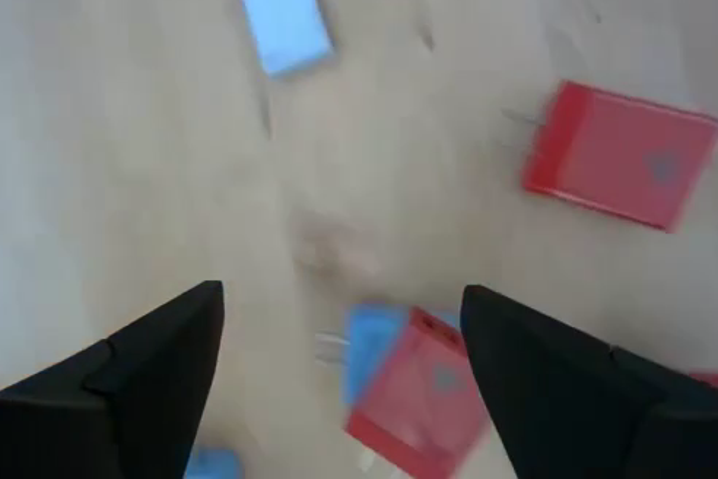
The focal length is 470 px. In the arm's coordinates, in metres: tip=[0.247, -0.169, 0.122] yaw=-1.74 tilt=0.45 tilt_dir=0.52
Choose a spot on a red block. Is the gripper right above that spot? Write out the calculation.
Red block: at (620, 154)
Spot straight below the gripper: (395, 256)
Error right in the image ≈ 0.089 m
Error up in the image ≈ 0.044 m
Image right, in the arm's axes = (cos(yaw), sin(yaw)) = (cos(-1.74), sin(-1.74)) = (-0.168, -0.986)
Image up, in the arm's axes = (-sin(yaw), cos(yaw)) = (0.986, -0.168)
Move = error right * image right + error up * image up = 0.089 * (-0.168, -0.986) + 0.044 * (0.986, -0.168) = (0.028, -0.095) m
New position = tip + move = (0.247, -0.169) + (0.028, -0.095) = (0.275, -0.264) m
Length of the move = sqrt(0.028^2 + (-0.095)^2) = 0.099 m
Lined up (within 0.02 m)? 0.099 >= 0.02, so no
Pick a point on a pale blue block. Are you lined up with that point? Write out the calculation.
Pale blue block: at (280, 12)
Spot straight below the gripper: (395, 256)
Error right in the image ≈ -0.052 m
Error up in the image ≈ 0.120 m
Image right, in the arm's axes = (cos(yaw), sin(yaw)) = (cos(-1.74), sin(-1.74)) = (-0.168, -0.986)
Image up, in the arm's axes = (-sin(yaw), cos(yaw)) = (0.986, -0.168)
Move = error right * image right + error up * image up = -0.052 * (-0.168, -0.986) + 0.120 * (0.986, -0.168) = (0.127, 0.031) m
New position = tip + move = (0.247, -0.169) + (0.127, 0.031) = (0.374, -0.138) m
Length of the move = sqrt(0.127^2 + 0.031^2) = 0.131 m
Lined up (within 0.02 m)? 0.131 >= 0.02, so no
